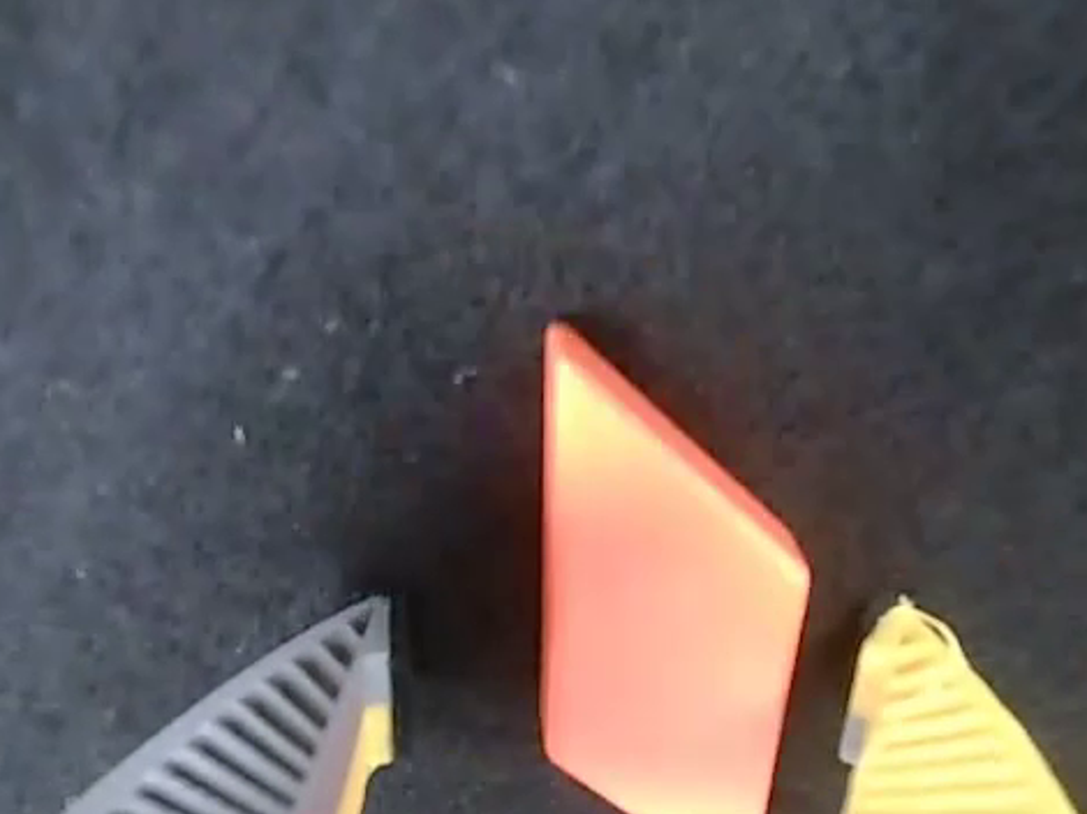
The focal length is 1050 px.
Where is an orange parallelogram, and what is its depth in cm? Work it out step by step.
Position in the image: (674, 581)
Opposite edges: (545, 605), (804, 607)
Span in pixels = sqrt((804 - 545)^2 + (607 - 605)^2) = 259 px
Actual span: about 2.4 cm
Depth = focal length * actual span / span in pixels = 1050 * 2.4 / 259 = 9.7 cm
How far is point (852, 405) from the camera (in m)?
0.09
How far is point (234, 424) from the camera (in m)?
0.10
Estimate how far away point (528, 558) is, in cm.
10.3
